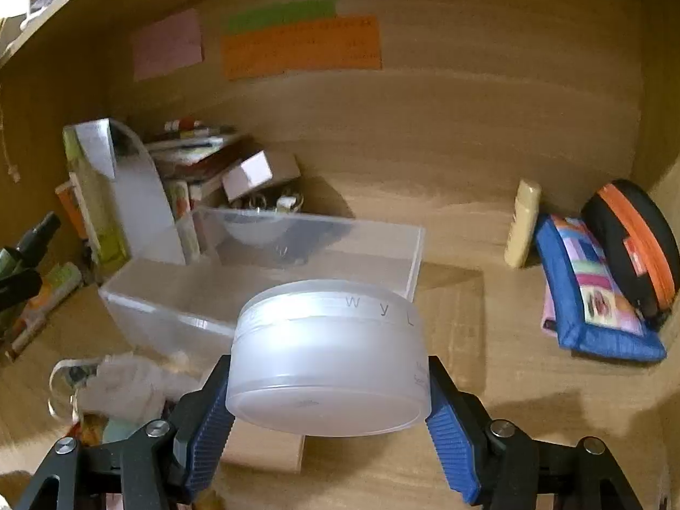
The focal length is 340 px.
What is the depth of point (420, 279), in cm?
35.1
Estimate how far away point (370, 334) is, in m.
0.086
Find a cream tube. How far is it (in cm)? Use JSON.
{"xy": [522, 223], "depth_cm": 31.3}
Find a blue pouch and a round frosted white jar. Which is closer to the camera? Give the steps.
Blue pouch: pixel (593, 294), depth ≈ 21.4 cm
Round frosted white jar: pixel (330, 364), depth ≈ 8.0 cm
Comparison: 8.0 < 21.4
Answer: round frosted white jar
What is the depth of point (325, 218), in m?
0.318
